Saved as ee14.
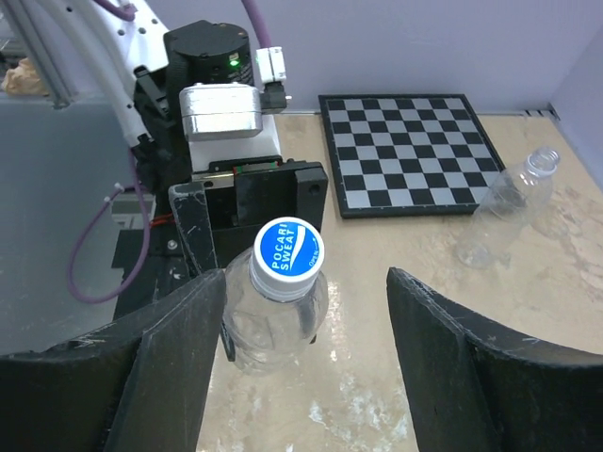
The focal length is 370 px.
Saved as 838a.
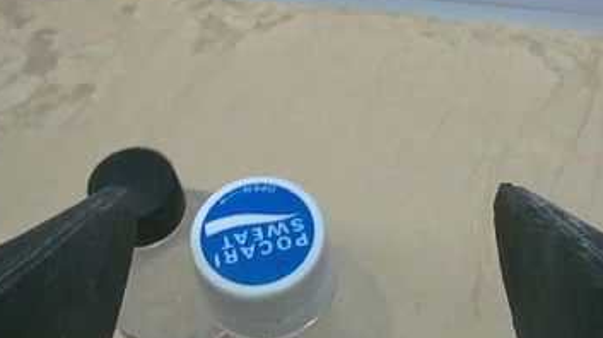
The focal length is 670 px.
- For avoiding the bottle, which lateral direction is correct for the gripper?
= right
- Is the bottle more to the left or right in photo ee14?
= right
